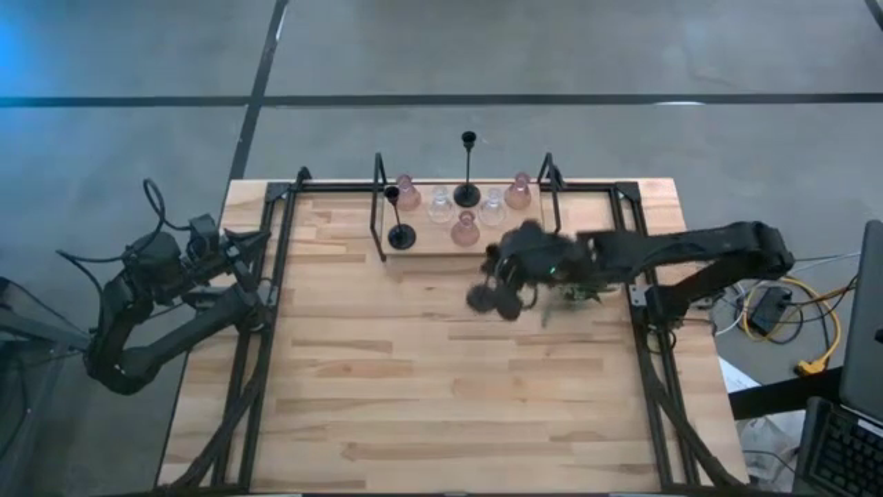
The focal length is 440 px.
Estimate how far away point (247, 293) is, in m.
0.766
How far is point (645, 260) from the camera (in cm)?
64.9
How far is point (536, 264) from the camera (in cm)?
64.6
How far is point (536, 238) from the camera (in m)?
0.659
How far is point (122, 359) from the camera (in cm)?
85.6
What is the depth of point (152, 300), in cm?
70.3
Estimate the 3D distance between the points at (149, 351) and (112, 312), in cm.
21.2
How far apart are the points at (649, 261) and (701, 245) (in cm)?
8.2
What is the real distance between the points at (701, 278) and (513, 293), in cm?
36.4
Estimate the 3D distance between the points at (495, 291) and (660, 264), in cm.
25.6
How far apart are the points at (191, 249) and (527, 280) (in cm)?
58.6
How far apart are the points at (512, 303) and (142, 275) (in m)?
0.592
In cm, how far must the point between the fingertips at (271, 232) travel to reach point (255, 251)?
4.7
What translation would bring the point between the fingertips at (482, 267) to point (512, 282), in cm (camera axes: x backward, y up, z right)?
7.5, -2.3, 4.6
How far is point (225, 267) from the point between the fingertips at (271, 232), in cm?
10.7
